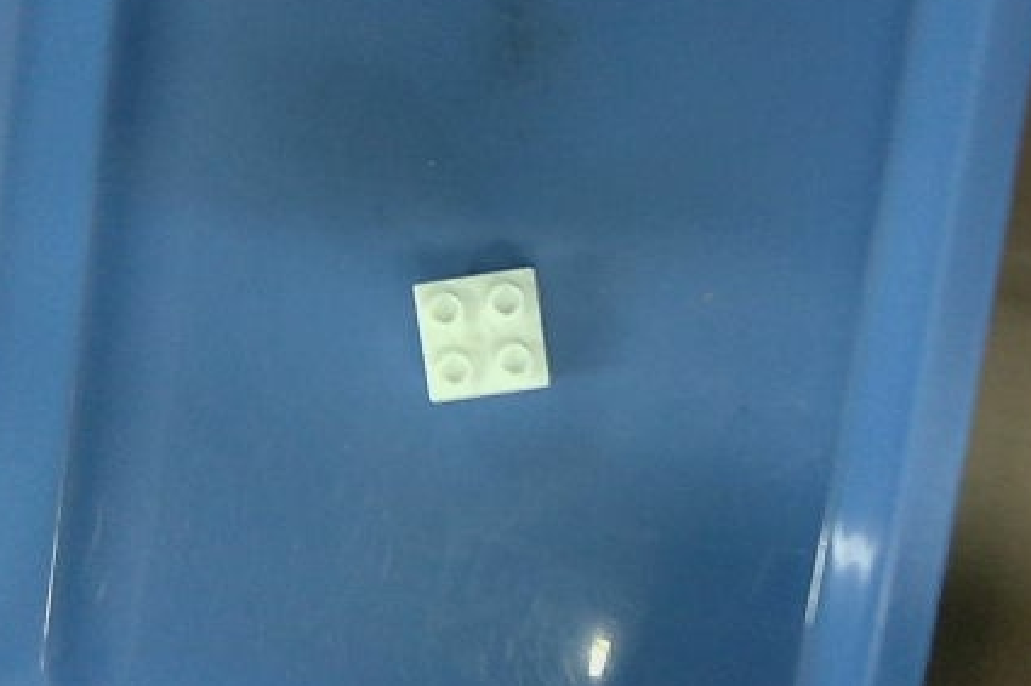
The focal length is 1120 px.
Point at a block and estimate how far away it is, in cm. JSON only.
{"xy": [479, 323], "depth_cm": 30.7}
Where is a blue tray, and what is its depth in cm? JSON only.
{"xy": [641, 15], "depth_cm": 32.2}
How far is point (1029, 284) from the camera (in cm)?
32.6
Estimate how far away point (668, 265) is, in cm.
32.6
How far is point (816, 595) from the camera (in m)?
0.327
